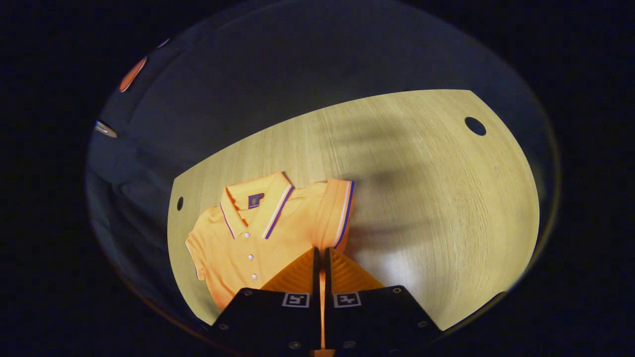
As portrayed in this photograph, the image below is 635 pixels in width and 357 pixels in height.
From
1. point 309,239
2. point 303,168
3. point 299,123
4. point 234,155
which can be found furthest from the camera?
point 234,155

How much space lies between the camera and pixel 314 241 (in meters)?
0.155

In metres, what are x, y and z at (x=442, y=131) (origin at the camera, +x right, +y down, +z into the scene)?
(0.224, -0.105, 0.208)

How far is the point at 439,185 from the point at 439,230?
76 mm

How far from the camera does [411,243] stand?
0.565ft

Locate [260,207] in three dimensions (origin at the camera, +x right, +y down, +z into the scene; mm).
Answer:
(-98, 48, 254)

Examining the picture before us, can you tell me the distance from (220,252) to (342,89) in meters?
0.437

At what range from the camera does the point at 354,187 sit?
229 mm

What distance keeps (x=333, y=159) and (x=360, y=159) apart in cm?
4.5

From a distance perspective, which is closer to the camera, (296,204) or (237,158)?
(296,204)

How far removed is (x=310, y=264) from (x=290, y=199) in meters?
0.148

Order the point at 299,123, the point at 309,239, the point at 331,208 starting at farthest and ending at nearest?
the point at 299,123
the point at 309,239
the point at 331,208

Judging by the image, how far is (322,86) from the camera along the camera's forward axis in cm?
24.2

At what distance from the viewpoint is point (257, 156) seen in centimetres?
31.8

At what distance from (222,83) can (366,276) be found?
0.343 meters

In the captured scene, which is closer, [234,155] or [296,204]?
[296,204]

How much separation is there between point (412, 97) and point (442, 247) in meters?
0.329

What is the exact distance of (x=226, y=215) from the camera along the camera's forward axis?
0.270 metres

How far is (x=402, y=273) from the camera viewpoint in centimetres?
15.8

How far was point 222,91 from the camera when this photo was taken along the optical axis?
199 mm

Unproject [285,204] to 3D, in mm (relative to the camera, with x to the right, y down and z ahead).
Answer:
(-51, 39, 245)

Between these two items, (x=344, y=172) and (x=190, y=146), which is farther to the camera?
(x=190, y=146)

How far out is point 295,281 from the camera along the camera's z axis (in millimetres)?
85
